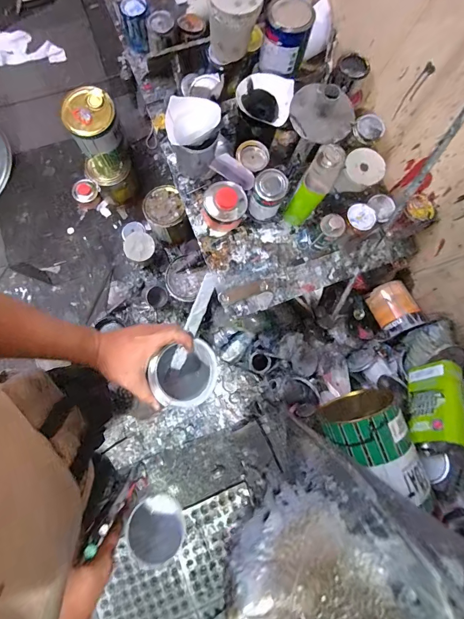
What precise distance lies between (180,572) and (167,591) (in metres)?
0.071

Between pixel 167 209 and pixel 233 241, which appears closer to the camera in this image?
pixel 233 241

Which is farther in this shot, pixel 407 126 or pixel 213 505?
pixel 213 505

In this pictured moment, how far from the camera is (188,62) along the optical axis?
801mm

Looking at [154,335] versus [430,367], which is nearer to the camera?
[154,335]

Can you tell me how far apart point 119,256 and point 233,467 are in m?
0.913

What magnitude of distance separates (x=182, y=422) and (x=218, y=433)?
136 mm

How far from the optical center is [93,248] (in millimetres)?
1343

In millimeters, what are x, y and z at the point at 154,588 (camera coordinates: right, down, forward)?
(-265, 926, 1209)

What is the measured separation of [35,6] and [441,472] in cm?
241.4

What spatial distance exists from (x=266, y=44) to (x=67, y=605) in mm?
1031

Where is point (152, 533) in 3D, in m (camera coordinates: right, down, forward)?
(-0.116, 0.314, 0.504)

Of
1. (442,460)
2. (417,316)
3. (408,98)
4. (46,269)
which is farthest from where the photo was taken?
(46,269)

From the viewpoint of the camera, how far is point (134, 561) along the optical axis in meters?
1.199

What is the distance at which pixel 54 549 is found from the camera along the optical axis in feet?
1.031

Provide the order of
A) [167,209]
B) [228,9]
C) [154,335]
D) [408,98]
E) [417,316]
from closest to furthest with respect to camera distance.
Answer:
1. [154,335]
2. [228,9]
3. [408,98]
4. [417,316]
5. [167,209]

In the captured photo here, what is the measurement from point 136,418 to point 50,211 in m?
0.900

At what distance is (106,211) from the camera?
135.5 cm

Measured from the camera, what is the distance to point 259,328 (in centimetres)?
114.1

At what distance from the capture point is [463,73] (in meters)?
0.599

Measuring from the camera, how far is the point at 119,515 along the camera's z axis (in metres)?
0.521

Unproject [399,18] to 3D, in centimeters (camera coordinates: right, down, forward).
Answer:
(34.4, -60.2, 66.8)

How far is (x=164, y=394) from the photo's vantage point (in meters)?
0.530
